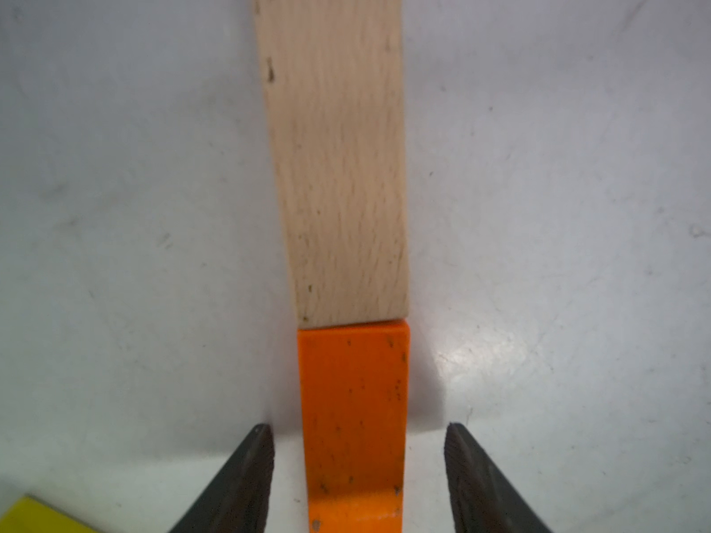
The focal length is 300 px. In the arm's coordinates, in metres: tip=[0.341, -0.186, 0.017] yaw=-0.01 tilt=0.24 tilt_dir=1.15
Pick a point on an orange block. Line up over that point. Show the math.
Orange block: at (353, 415)
Going straight down, the gripper lands at: (351, 436)
Gap right in the image ≈ 0.000 m
Gap up in the image ≈ 0.017 m
Image right, in the arm's axes = (cos(yaw), sin(yaw)) = (cos(-0.01), sin(-0.01)) = (1.000, -0.010)
Image up, in the arm's axes = (-sin(yaw), cos(yaw)) = (0.010, 1.000)
Move = gap right × image right + gap up × image up = 0.000 × (1.000, -0.010) + 0.017 × (0.010, 1.000) = (0.000, 0.017) m
Goal = tip + move = (0.341, -0.186) + (0.000, 0.017) = (0.341, -0.169) m
Length of the move = √(0.000² + 0.017²) = 0.017 m
Lined up before moving (within 0.02 m)? 0.017 < 0.02, so yes
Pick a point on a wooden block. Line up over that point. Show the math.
Wooden block: at (340, 162)
Going straight down, the gripper lands at: (351, 436)
Gap right in the image ≈ -0.003 m
Gap up in the image ≈ 0.077 m
Image right, in the arm's axes = (cos(yaw), sin(yaw)) = (cos(-0.01), sin(-0.01)) = (1.000, -0.010)
Image up, in the arm's axes = (-sin(yaw), cos(yaw)) = (0.010, 1.000)
Move = gap right × image right + gap up × image up = -0.003 × (1.000, -0.010) + 0.077 × (0.010, 1.000) = (-0.002, 0.077) m
Goal = tip + move = (0.341, -0.186) + (-0.002, 0.077) = (0.339, -0.109) m
Length of the move = √((-0.002)² + 0.077²) = 0.077 m
Lined up before moving (within 0.02 m)? 0.077 ≥ 0.02, so no
